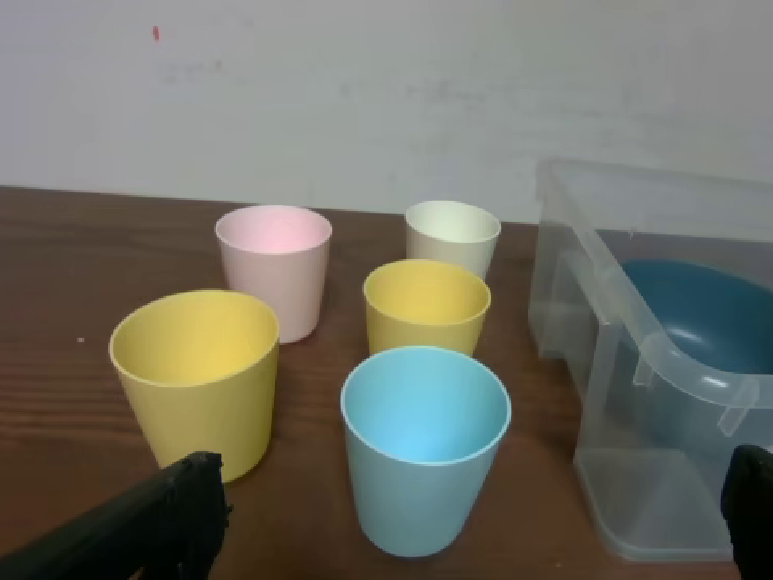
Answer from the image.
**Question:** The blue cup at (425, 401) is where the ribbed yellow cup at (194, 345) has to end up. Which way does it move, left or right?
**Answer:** Right.

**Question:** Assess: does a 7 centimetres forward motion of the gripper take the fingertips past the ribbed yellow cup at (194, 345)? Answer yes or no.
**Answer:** No.

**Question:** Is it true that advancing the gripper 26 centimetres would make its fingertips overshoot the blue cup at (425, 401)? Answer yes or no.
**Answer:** Yes.

